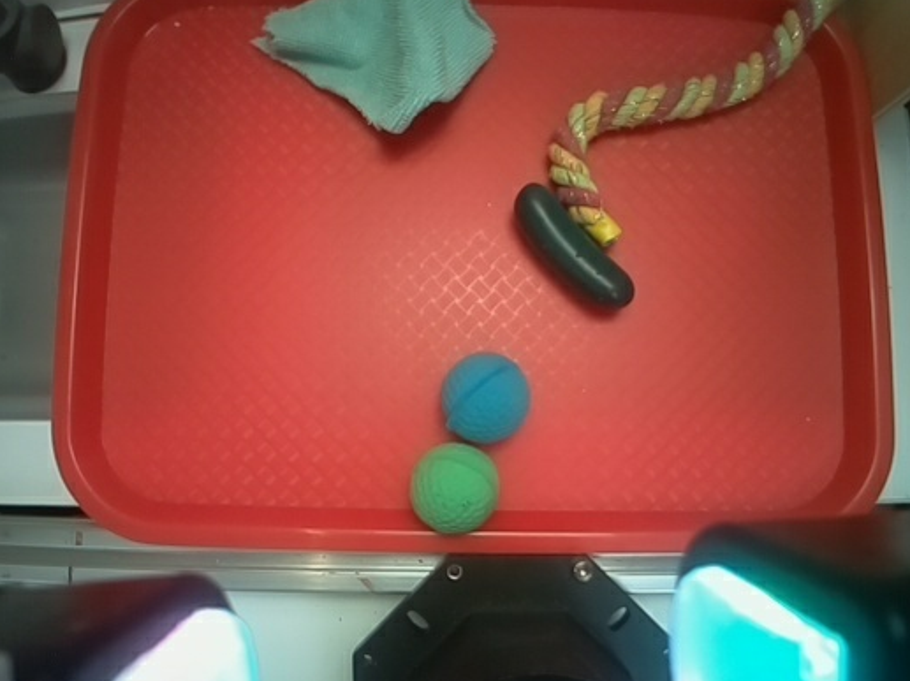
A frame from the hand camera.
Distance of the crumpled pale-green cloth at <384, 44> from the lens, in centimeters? About 28 centimeters from the camera.
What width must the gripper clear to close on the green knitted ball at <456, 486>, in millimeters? I'd say 38 millimeters.
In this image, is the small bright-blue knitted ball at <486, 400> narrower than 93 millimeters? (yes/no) yes
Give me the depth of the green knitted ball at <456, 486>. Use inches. It's roughly 10 inches from the lens.
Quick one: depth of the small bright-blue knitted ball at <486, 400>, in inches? The depth is 10 inches.
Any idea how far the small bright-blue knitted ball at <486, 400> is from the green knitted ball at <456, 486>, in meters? 0.04 meters or so.
